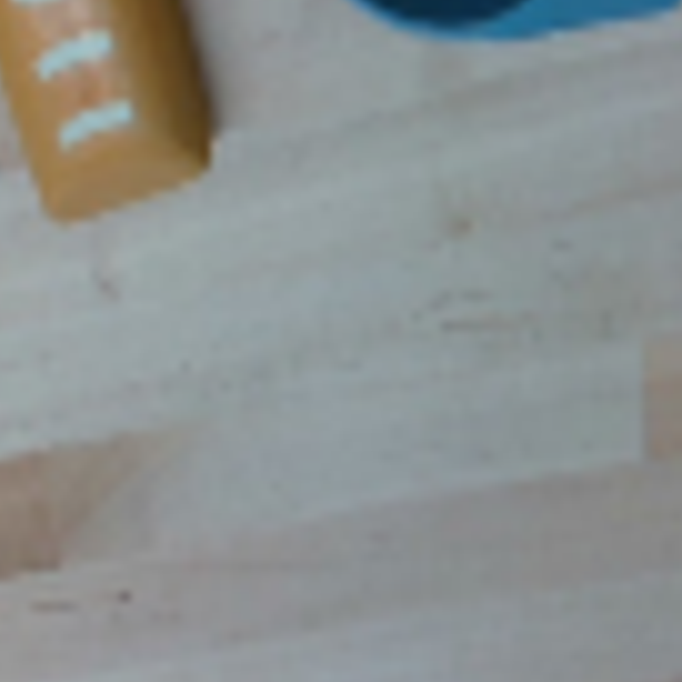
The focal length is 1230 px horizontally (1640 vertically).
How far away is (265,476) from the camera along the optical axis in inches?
15.89

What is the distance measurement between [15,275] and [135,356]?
40 mm

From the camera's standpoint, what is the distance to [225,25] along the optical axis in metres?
0.34

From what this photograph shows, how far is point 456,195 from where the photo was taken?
0.36 metres

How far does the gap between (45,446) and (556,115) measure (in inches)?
7.05

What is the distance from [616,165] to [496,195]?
0.116 ft

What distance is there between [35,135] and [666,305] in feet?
0.62

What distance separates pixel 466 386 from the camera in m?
0.39

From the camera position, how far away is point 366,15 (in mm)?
340

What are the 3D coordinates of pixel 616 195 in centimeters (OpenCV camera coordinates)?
(8.1, -3.2, 36.0)

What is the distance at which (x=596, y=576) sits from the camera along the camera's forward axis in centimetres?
41.7

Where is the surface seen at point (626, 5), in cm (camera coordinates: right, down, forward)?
(5.8, -5.1, 24.8)

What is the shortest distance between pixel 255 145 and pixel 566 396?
0.12 metres

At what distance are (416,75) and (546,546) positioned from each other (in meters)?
0.13

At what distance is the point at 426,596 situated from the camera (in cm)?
42.2

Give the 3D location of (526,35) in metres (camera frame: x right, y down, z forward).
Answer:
(0.036, -0.044, 0.236)

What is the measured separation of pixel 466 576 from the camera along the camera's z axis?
16.46 inches

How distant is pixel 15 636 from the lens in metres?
0.43
